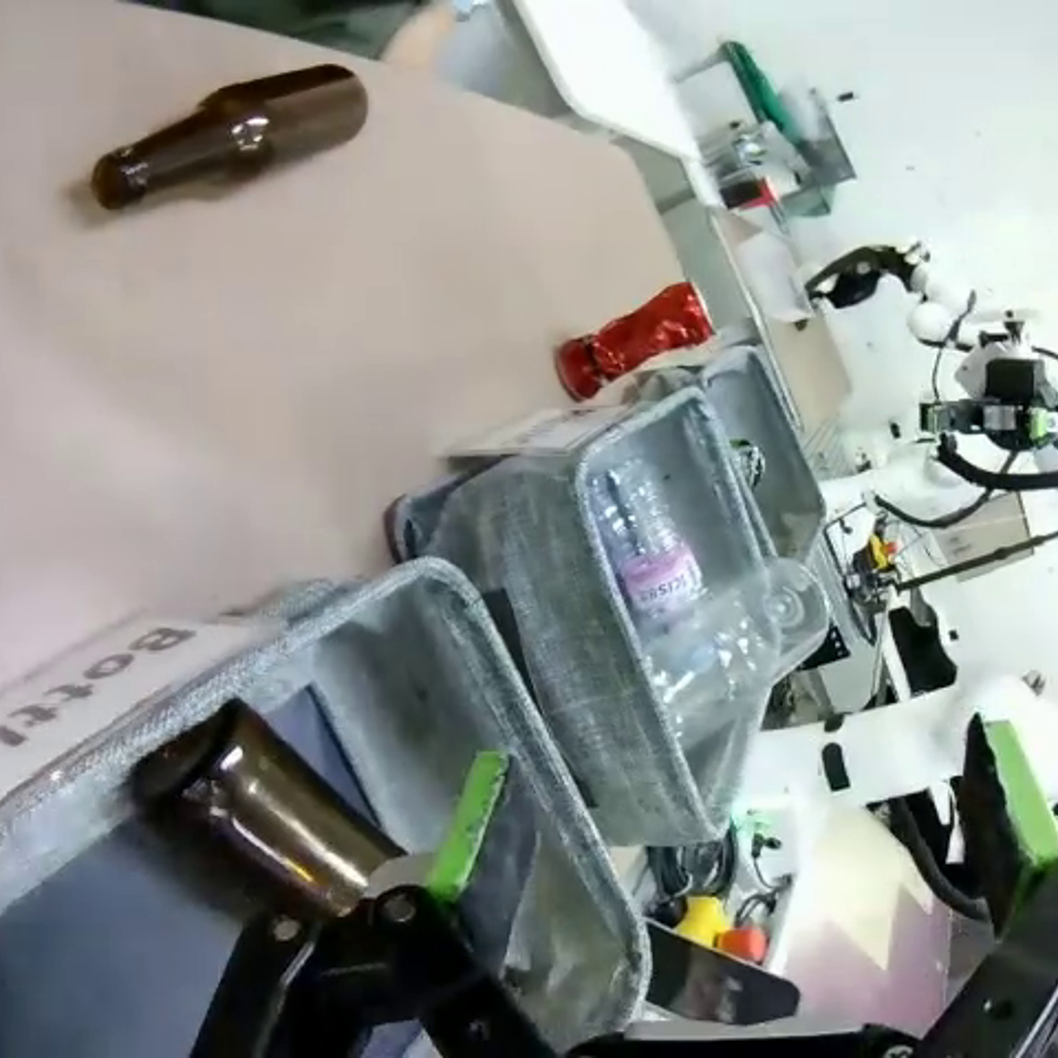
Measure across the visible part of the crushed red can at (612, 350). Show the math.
True size ~ 12.4 cm
Edges: (561, 376), (701, 306)
Apparent size = sqrt((701 - 561)**2 + (376 - 306)**2) = 157 px
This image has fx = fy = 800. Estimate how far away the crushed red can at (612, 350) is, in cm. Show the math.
Depth = focal length * true size / apparent size = 800 * 12.4 / 157 = 63.2 cm
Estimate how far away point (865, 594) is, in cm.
211.6
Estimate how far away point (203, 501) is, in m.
0.31
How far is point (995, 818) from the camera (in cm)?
11.6
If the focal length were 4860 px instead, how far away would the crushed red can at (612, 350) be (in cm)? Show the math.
Depth = focal length * true size / apparent size = 4860 * 12.4 / 157 = 383.8 cm
